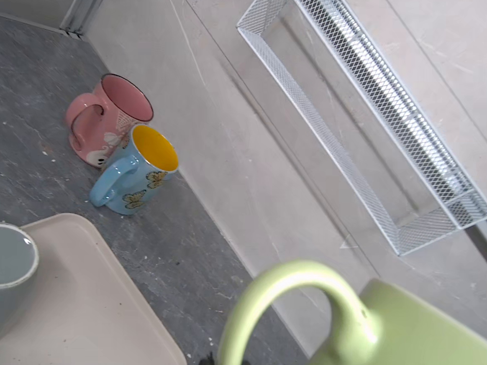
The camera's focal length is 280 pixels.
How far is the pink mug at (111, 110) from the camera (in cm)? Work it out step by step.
True size ≈ 13.6 cm
Edges: (72, 147), (136, 87)
Size in pixels = √((136 − 72)² + (147 − 87)²) = 88 px
Depth = focal length × true size / size in pixels = 280 × 13.6 / 88 = 43.3 cm
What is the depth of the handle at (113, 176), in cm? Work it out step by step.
True size ≈ 8.1 cm
Edges: (92, 204), (130, 155)
Size in pixels = √((130 − 92)² + (204 − 155)²) = 62 px
Depth = focal length × true size / size in pixels = 280 × 8.1 / 62 = 36.6 cm
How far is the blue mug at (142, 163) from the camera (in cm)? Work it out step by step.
True size ≈ 13.4 cm
Edges: (110, 208), (163, 136)
Size in pixels = √((163 − 110)² + (208 − 136)²) = 89 px
Depth = focal length × true size / size in pixels = 280 × 13.4 / 89 = 42.2 cm
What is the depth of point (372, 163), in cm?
52.9
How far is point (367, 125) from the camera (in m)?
0.516
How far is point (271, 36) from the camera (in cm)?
53.7
